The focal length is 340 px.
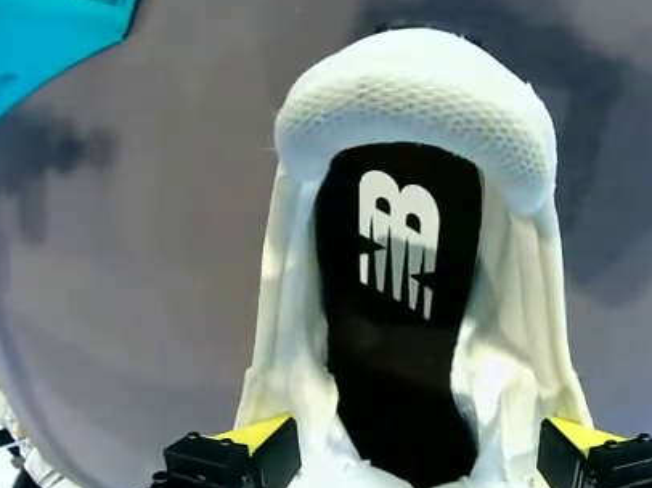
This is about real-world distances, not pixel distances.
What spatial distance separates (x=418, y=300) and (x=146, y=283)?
175 millimetres

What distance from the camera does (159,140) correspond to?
17.3cm

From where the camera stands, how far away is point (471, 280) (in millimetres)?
119

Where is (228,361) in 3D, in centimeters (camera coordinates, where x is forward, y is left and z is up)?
(20.7, 6.7, -7.3)

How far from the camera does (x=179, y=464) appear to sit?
67 millimetres

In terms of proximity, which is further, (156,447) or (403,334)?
(156,447)

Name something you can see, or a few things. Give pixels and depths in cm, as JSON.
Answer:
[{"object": "seated black insole", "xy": [395, 321], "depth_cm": 13.4}]

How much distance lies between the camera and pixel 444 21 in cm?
12.7

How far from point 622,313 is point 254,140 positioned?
23.1 cm

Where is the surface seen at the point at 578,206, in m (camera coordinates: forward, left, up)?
(0.135, -0.123, 0.024)

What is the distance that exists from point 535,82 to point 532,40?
2.3 centimetres

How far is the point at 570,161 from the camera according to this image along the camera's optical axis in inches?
5.12

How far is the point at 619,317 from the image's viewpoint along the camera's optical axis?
0.468 feet

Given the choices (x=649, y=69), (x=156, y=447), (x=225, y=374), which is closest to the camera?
(x=649, y=69)

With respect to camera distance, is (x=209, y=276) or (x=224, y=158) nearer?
(x=224, y=158)

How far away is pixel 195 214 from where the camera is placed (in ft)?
0.594

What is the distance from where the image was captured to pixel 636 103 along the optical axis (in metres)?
0.110

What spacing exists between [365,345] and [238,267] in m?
0.085
